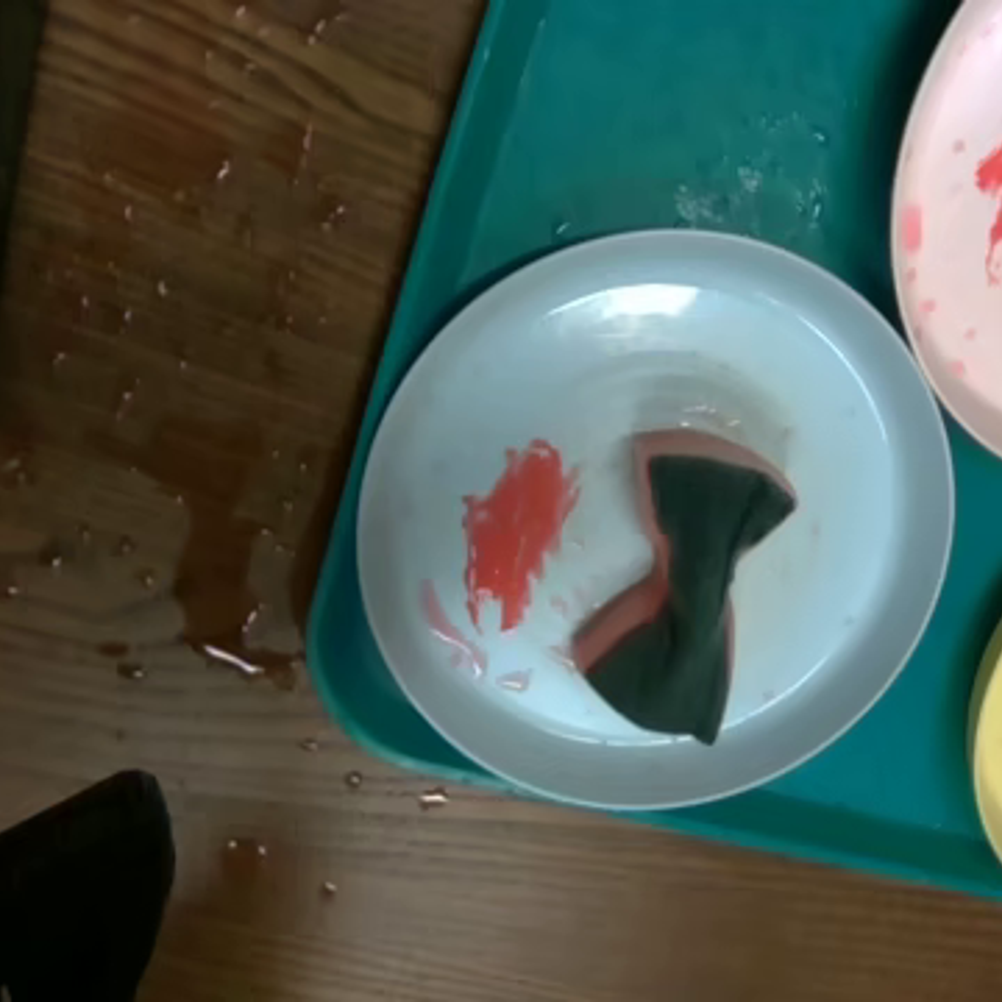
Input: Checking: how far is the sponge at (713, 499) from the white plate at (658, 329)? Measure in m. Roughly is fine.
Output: 0.06 meters
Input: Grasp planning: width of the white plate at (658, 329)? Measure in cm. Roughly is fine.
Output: 19 centimeters
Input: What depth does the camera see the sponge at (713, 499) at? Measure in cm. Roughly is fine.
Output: 27 centimeters
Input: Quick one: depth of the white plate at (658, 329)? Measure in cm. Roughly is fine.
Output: 28 centimeters
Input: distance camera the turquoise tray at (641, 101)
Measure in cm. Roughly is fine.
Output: 26 centimeters
